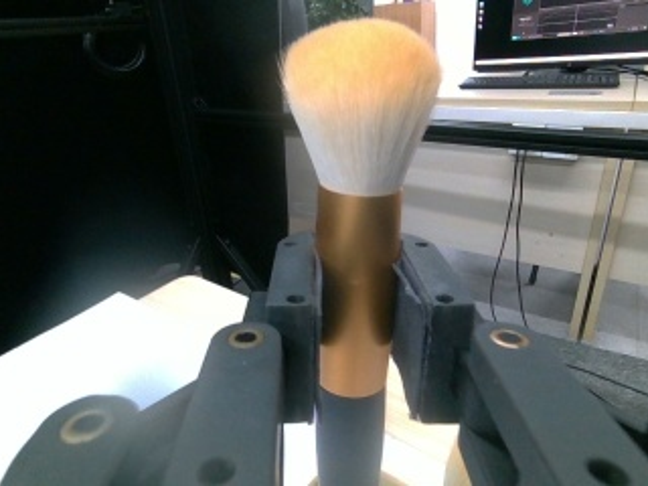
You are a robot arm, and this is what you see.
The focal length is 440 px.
1. which is deeper the spot at pixel x=446, y=444 or the spot at pixel x=588, y=53
(A) the spot at pixel x=446, y=444
(B) the spot at pixel x=588, y=53
B
2. Depth to the spot at pixel x=521, y=61, please.
(A) 94 centimetres
(B) 145 centimetres
(C) 222 centimetres
B
3. i need the depth for the spot at pixel x=138, y=53
(A) 75 centimetres
(B) 134 centimetres
B
4. For my depth test, please say which of the spot at pixel x=557, y=296 and the spot at pixel x=521, y=217 is the farther object.
(A) the spot at pixel x=557, y=296
(B) the spot at pixel x=521, y=217
A
5. Compute the depth of the spot at pixel x=476, y=102 in camera coordinates.
(A) 120 centimetres
(B) 29 centimetres
(C) 59 centimetres
A
6. For the log: distance between the spot at pixel x=138, y=53 and the spot at pixel x=588, y=53?
(A) 35 centimetres
(B) 137 centimetres
(C) 18 centimetres
(D) 69 centimetres
B
